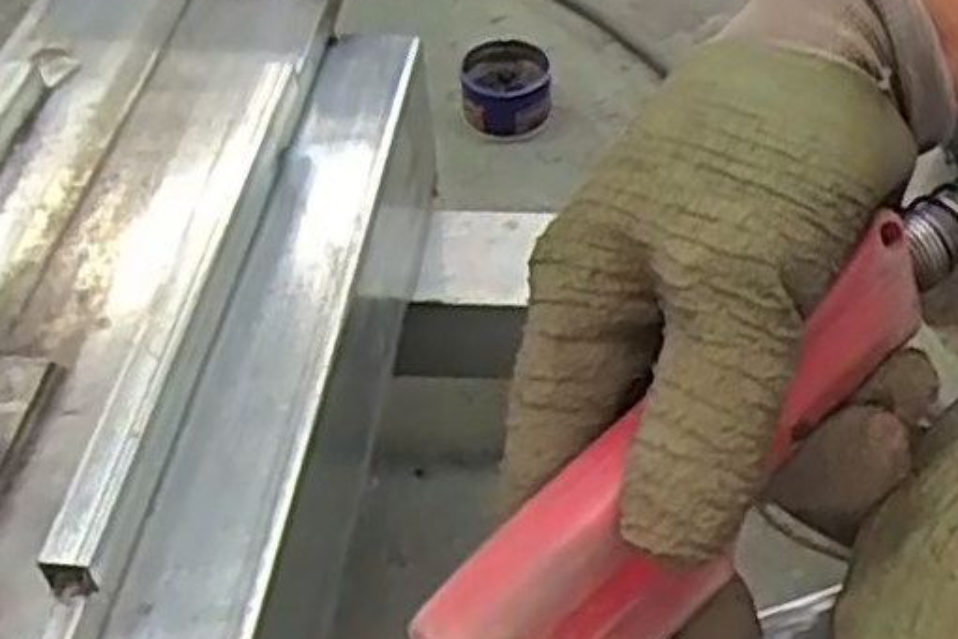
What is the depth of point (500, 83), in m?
1.02
